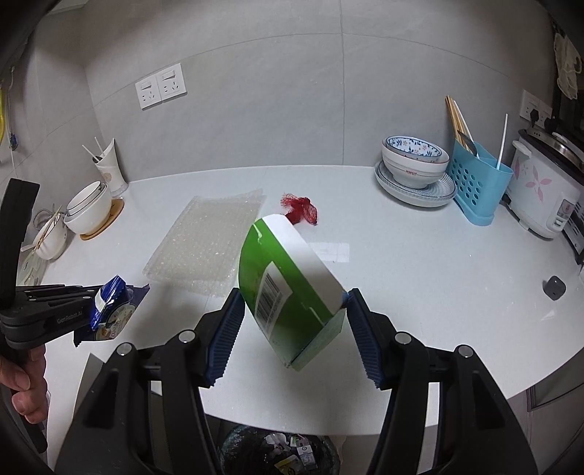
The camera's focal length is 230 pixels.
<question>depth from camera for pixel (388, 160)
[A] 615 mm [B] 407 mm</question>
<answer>[B]</answer>
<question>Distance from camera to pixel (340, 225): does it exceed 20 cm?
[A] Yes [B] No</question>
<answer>[A]</answer>
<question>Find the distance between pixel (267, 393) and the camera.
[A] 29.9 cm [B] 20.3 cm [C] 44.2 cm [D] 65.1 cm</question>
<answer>[B]</answer>
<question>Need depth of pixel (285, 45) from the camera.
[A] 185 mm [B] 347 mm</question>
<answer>[B]</answer>
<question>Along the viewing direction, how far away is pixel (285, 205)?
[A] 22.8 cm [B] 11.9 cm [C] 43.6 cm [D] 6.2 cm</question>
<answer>[C]</answer>
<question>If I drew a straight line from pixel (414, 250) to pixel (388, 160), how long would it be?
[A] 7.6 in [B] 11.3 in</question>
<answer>[A]</answer>
